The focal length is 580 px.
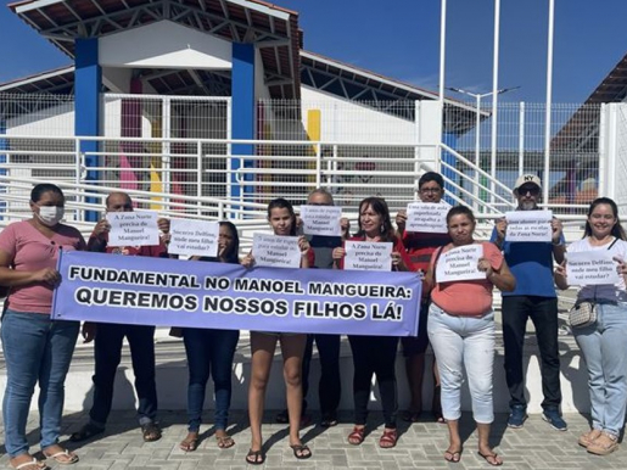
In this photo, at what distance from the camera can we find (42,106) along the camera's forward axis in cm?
1226

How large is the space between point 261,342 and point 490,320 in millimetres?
1669

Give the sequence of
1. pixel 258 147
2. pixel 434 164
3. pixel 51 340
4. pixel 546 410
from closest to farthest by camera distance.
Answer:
1. pixel 51 340
2. pixel 546 410
3. pixel 434 164
4. pixel 258 147

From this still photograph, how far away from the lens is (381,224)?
4472 millimetres

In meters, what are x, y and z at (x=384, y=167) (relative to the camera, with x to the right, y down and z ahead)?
(1.76, -1.68, 14.40)

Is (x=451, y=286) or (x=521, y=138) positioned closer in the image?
(x=451, y=286)

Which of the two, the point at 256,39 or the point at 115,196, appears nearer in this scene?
the point at 115,196

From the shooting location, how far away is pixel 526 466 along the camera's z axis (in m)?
4.19

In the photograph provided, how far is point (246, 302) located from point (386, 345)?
1138 millimetres

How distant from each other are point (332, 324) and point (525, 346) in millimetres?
2237

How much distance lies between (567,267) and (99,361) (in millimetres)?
3737

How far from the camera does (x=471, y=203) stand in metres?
11.3

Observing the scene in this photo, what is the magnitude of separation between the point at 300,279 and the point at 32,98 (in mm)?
9930

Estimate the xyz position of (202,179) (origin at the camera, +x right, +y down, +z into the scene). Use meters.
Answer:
(-2.33, -1.16, 12.12)

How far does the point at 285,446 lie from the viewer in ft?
14.8

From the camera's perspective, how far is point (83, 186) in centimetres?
782

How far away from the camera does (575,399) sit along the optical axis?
17.6 ft

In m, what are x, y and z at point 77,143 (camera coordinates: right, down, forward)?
(-4.46, -1.73, 10.90)

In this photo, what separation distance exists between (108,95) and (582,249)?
11184mm

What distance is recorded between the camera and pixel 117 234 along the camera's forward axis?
433 cm

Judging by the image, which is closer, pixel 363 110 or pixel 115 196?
pixel 115 196

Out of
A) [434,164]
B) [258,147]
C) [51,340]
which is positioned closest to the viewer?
[51,340]

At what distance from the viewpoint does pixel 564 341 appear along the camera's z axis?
599 centimetres
